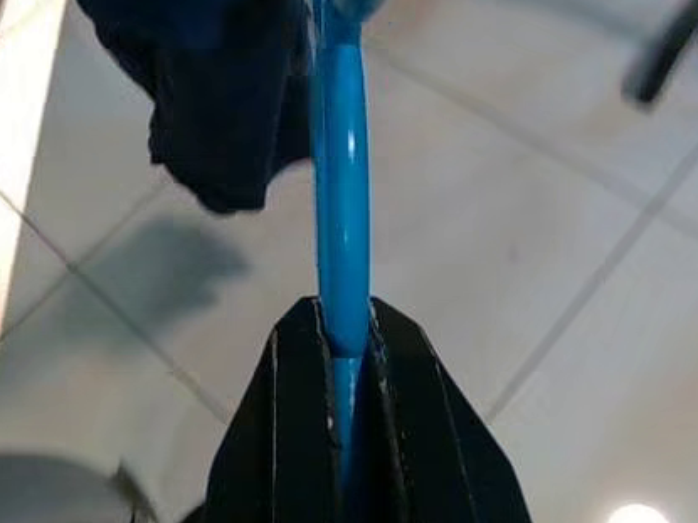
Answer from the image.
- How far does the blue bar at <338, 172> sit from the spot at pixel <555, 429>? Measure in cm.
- The spot at pixel <555, 429> and the blue bar at <338, 172> sit about 78.8 centimeters from each other.
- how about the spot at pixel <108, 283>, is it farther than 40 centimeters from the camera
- Yes.
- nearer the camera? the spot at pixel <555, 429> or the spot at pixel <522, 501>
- Of the spot at pixel <522, 501> and the spot at pixel <555, 429>, the one nearer the lens is the spot at pixel <522, 501>.
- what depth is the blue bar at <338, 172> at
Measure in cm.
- The photo places the blue bar at <338, 172> at a depth of 9.0 centimeters.
